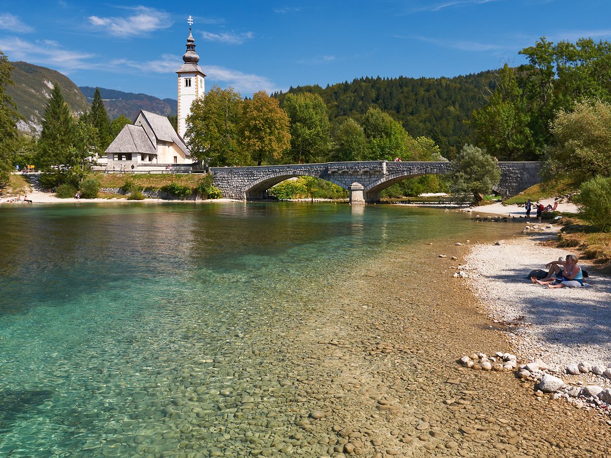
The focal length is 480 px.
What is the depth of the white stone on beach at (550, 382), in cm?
646.5
